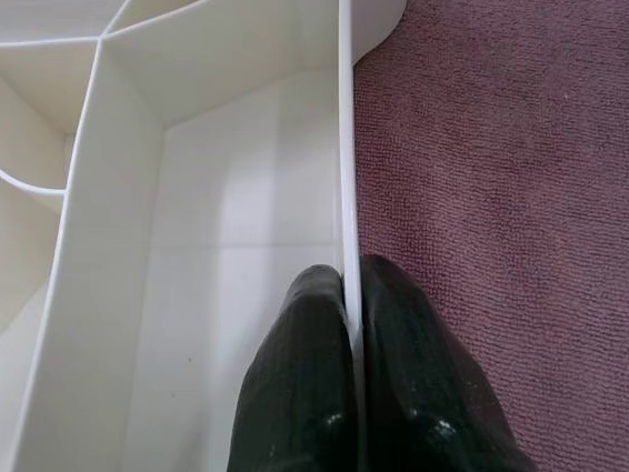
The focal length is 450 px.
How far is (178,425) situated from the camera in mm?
116

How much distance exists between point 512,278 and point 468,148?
38 mm

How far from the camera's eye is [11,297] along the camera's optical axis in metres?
0.14

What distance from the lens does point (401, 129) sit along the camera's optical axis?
132mm

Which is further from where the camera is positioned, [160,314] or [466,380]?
[160,314]

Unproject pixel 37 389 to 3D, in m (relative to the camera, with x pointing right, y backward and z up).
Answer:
(-0.056, -0.089, -0.031)

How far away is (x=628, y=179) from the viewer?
12.0 cm

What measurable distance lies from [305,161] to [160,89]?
0.05 m

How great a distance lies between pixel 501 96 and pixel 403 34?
3.7 centimetres

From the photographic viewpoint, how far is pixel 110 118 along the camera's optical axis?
13.3 centimetres

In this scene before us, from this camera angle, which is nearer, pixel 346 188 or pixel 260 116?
pixel 346 188

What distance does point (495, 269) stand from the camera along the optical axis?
115mm

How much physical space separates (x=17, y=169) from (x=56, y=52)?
38 mm

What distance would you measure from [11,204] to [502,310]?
0.471 feet

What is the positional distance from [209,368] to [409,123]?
8.9 centimetres

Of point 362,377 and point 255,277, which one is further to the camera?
point 255,277

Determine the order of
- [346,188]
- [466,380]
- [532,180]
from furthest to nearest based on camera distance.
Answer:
1. [532,180]
2. [346,188]
3. [466,380]

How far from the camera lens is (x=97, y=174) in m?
0.12

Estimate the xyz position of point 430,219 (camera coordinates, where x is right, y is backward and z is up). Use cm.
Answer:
(3.1, -12.1, 0.4)

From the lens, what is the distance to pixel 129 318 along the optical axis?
12.7 centimetres

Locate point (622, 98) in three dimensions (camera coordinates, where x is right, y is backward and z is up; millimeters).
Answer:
(87, -128, 39)

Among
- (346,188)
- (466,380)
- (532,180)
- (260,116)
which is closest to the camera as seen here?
(466,380)

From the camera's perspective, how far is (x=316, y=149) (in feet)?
0.48
